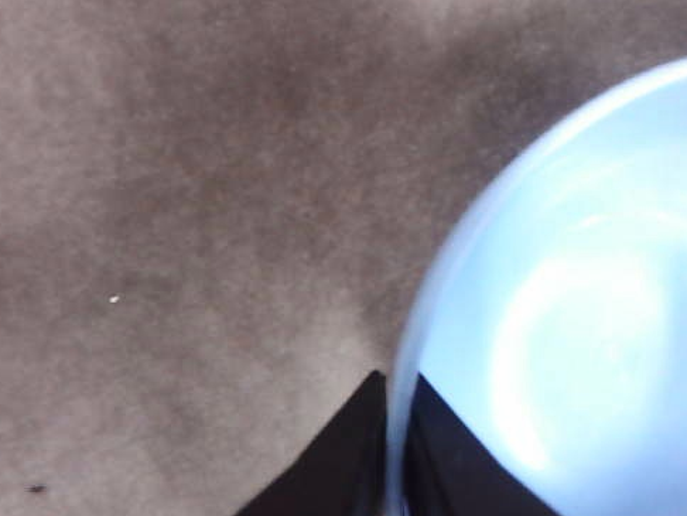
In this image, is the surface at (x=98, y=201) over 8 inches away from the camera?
no
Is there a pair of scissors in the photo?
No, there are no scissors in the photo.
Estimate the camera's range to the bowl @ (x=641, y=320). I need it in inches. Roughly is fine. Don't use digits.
six inches
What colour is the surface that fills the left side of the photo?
The surface is a greyish brown.
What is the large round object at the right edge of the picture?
It looks like a bowl, only partly in view.
